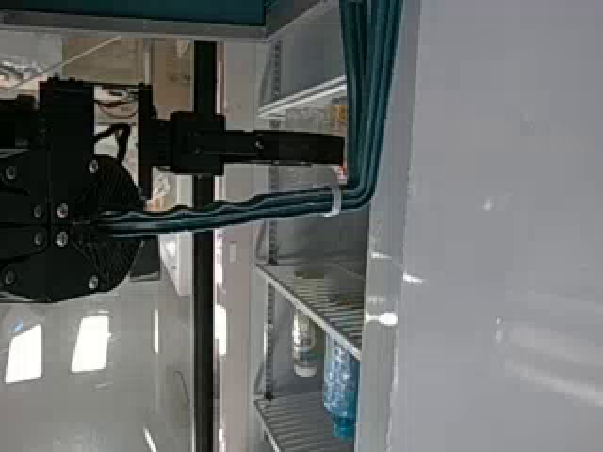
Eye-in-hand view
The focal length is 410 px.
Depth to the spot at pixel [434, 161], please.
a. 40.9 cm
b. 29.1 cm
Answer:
b
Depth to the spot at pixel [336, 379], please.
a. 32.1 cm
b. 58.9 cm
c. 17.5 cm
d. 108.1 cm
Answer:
b
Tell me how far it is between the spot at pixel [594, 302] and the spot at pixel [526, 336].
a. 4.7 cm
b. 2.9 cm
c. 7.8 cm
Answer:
c
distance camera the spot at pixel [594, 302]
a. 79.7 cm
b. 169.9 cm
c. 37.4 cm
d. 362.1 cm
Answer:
c
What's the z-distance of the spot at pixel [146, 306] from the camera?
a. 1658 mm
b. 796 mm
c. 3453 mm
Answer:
b
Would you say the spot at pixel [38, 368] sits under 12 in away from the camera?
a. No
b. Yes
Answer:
a
